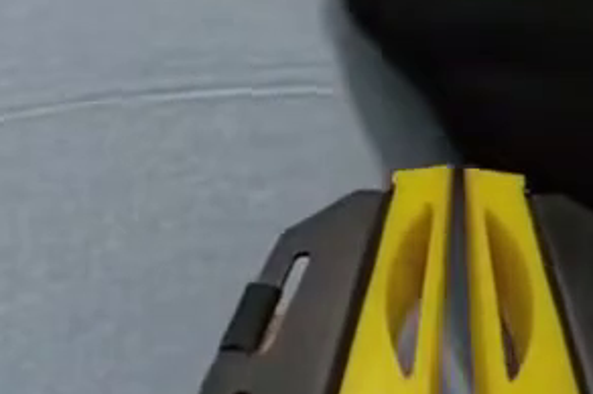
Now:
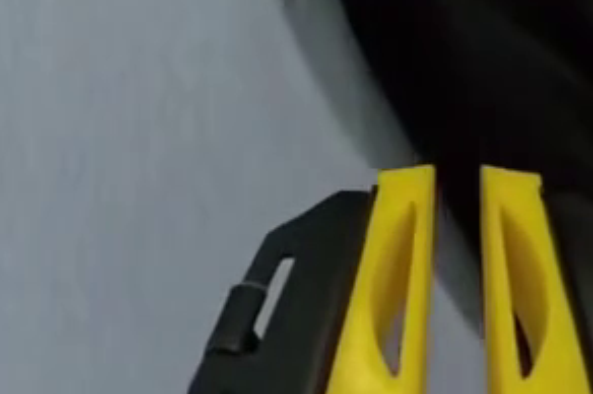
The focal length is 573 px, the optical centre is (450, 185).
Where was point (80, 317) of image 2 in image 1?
out of view
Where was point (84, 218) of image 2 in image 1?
out of view
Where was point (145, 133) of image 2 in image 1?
[146, 377]
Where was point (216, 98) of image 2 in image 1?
[210, 325]
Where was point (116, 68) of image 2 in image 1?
[107, 317]
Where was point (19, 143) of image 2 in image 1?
out of view
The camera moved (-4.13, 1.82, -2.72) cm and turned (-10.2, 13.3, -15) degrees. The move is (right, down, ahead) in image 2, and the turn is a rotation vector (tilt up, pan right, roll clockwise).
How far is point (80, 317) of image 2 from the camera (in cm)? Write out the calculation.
Match in image 1: out of view, so can't triangulate
Depth by eye ≈ 13.8 cm
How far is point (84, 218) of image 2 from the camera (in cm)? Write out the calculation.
Match in image 1: out of view, so can't triangulate
Depth by eye ≈ 14.5 cm
